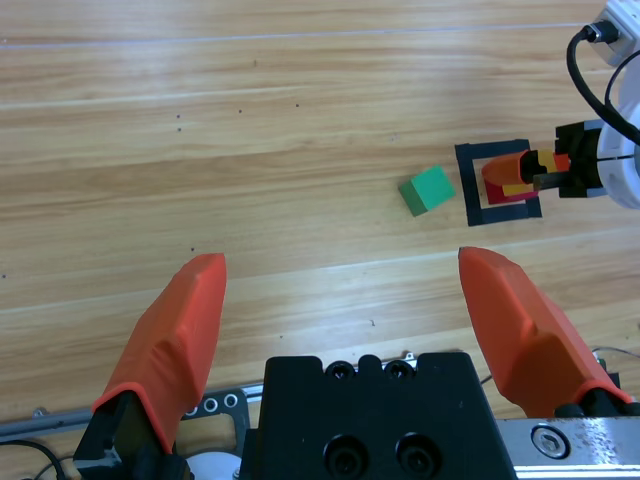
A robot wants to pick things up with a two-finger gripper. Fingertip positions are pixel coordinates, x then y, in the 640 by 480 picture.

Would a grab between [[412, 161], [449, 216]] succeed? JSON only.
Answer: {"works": true}

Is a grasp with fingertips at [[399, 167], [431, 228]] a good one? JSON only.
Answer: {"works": true}

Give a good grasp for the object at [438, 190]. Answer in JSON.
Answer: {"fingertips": [[408, 168], [438, 217]]}

